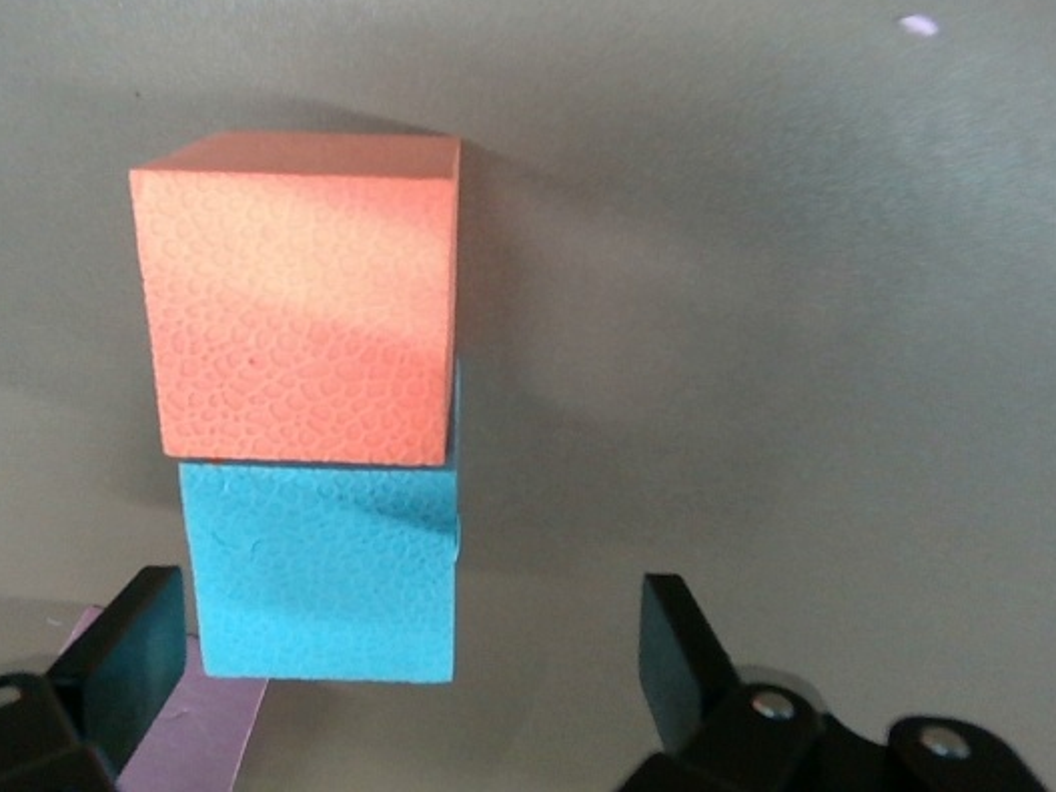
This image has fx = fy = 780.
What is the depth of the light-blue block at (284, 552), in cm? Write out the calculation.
Physical size ≈ 5.9 cm
Edges: (191, 552), (457, 552)
Apparent size = 457 - 191 = 266 px
Depth = focal length · physical size / apparent size = 780 · 5.9 / 266 = 17.3 cm
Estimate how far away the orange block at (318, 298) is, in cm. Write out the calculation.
Physical size ≈ 5.9 cm
Edges: (146, 295), (453, 301)
Apparent size = √((453 - 146)² + (301 - 295)²) = 307 px
Depth = focal length · physical size / apparent size = 780 · 5.9 / 307 = 15.0 cm
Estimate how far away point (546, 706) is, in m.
0.265
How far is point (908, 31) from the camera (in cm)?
18.7
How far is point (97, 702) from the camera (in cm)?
11.6
